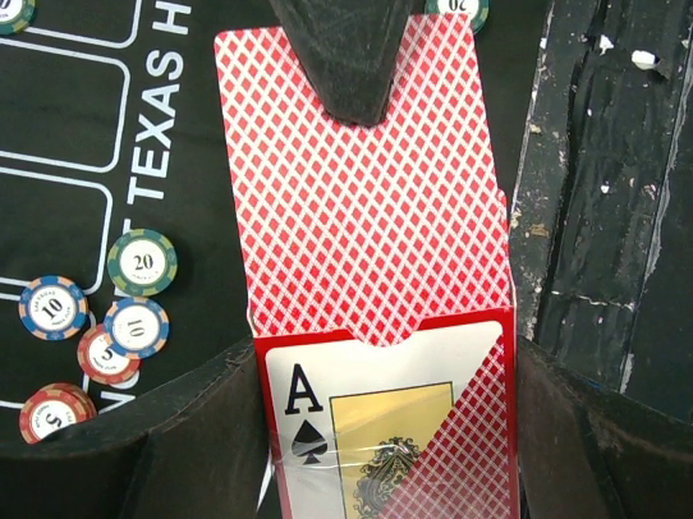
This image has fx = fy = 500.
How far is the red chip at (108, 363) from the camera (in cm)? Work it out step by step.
Actual size: about 3.8 cm
Endpoints: (82, 338), (126, 380)
Size in pixels = sqrt((126 - 82)^2 + (380 - 338)^2) = 61 px
Distance = focal length * actual size / size in pixels = 500 * 3.8 / 61 = 31.1 cm
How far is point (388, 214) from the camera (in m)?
0.120
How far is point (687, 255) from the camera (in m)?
0.345
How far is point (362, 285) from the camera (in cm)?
11.9
